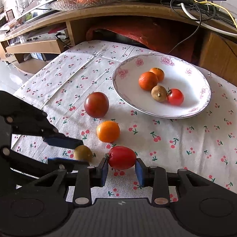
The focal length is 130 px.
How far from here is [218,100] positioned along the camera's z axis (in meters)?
0.23

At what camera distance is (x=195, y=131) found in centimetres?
19.4

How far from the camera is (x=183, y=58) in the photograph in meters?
0.36

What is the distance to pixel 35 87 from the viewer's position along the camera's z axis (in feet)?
0.96

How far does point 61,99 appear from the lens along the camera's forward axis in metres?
0.26

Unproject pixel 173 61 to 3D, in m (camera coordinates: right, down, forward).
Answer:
(0.124, -0.131, 0.271)

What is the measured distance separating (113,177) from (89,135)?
7.6cm

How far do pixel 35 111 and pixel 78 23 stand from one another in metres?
0.38

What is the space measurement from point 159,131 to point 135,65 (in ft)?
0.52

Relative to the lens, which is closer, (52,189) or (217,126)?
(52,189)

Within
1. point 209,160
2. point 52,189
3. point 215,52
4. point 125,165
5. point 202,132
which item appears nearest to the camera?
point 52,189

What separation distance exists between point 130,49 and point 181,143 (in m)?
0.28

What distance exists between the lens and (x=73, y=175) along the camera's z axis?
3.49 inches

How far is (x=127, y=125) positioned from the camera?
215mm

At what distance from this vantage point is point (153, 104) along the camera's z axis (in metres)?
0.23

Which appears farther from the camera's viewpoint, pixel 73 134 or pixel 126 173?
pixel 73 134

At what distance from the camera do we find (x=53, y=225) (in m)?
0.03

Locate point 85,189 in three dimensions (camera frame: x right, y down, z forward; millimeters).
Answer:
(-19, 39, 67)

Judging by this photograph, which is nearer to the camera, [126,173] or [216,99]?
[126,173]

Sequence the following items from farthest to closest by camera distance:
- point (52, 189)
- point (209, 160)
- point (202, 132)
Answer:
point (202, 132) > point (209, 160) > point (52, 189)

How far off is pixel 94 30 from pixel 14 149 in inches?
16.62

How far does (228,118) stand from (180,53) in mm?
269

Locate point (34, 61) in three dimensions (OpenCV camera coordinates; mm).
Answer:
(-555, -393, 719)
